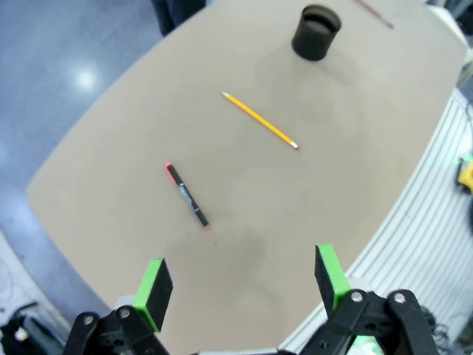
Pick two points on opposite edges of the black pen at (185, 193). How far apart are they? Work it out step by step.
Physical span ≈ 13.8 cm
Edge pixels: (166, 162), (207, 228)
Span in pixels = √((207 − 166)² + (228 − 162)²) = 78 px
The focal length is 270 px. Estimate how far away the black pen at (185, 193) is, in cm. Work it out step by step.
Distance from the camera = focal length × physical span / span in pixels = 270 × 13.8 / 78 = 47.8 cm
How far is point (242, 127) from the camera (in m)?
0.495
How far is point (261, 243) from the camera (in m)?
0.466
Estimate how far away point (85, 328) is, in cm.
8.4
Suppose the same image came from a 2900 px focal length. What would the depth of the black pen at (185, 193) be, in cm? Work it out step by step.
Distance from the camera = focal length × physical span / span in pixels = 2900 × 13.8 / 78 = 513.1 cm
